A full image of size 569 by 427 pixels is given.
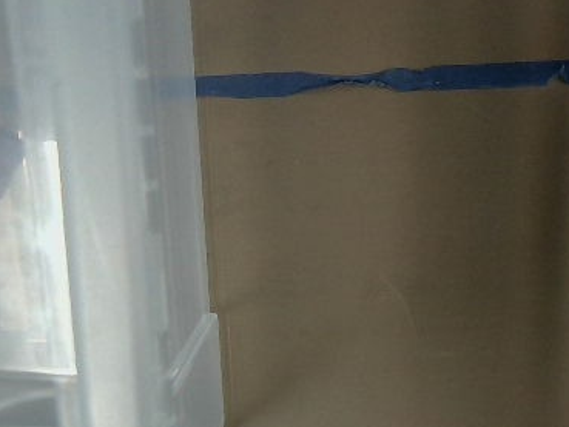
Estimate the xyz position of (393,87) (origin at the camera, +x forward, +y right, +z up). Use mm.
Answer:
(300, 46, 53)

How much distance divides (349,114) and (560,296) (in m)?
0.12

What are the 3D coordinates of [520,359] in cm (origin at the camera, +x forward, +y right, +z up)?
(31.5, 10.8, -6.7)

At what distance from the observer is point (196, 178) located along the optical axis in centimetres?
32.0

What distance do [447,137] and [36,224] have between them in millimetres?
180

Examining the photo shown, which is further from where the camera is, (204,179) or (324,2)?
(204,179)

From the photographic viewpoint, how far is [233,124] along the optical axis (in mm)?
315

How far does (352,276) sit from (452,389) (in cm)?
7.2

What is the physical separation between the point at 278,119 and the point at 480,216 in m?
0.10

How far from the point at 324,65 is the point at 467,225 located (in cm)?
9.2

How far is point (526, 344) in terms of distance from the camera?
31.3cm

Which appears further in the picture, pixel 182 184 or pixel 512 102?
pixel 182 184

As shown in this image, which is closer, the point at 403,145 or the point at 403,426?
the point at 403,145

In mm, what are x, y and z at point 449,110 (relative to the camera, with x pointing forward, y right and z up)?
(298, 70, 44)

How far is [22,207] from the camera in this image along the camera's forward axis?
32.0cm

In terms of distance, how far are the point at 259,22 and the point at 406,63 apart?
0.207 feet

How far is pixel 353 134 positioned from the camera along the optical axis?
0.31 m

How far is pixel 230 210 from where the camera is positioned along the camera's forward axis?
32.3 cm

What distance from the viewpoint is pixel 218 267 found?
329 mm

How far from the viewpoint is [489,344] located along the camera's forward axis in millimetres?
316

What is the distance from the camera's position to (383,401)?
330 mm
